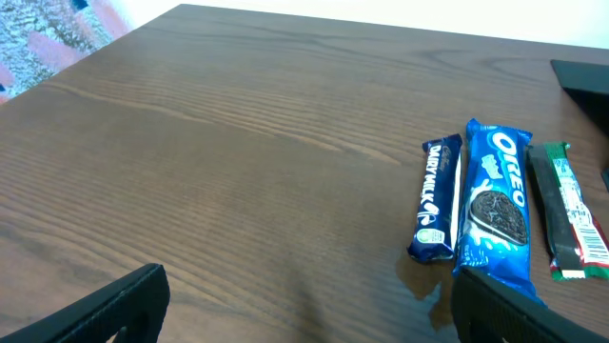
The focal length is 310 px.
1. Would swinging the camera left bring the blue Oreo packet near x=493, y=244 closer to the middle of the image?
No.
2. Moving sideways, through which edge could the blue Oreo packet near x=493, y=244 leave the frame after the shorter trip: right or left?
Right.
